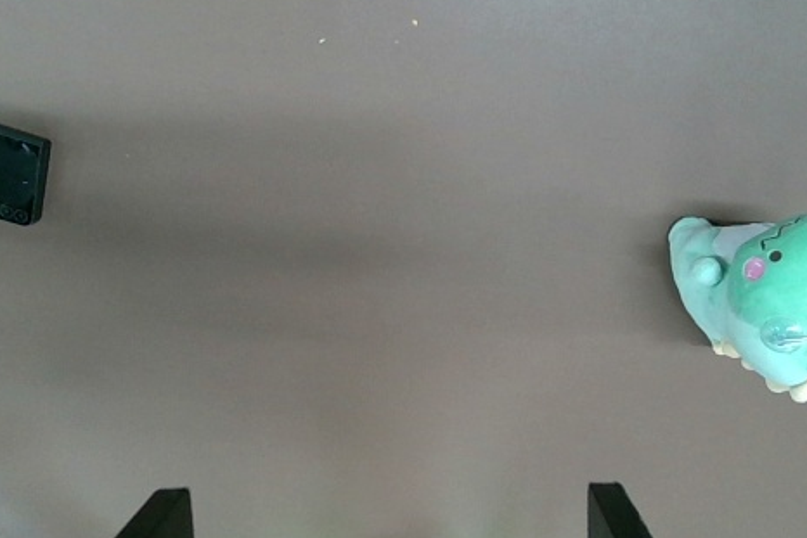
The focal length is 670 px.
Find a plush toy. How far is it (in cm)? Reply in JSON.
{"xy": [787, 298], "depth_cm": 45.5}
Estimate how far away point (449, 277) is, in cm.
63.1
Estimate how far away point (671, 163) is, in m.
0.59
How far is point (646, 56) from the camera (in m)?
0.56
